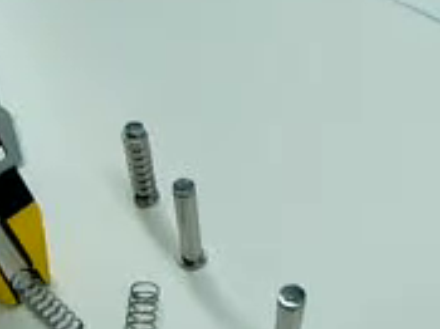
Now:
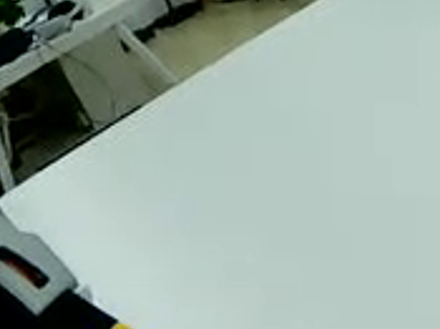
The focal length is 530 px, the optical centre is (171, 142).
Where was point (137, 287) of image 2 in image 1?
[27, 77]
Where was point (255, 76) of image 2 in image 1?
out of view
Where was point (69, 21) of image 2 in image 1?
out of view
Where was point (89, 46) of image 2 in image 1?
out of view
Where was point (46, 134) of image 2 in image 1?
out of view
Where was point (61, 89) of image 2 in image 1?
out of view
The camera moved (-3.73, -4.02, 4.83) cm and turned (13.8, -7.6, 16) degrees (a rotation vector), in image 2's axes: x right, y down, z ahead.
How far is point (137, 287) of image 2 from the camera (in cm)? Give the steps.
Match in image 1: (27, 77)
Lens distortion: too large to triangulate
Estimated depth ≈ 45.9 cm
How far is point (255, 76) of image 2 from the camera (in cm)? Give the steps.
Match in image 1: out of view, so can't triangulate
Estimated depth ≈ 79.5 cm
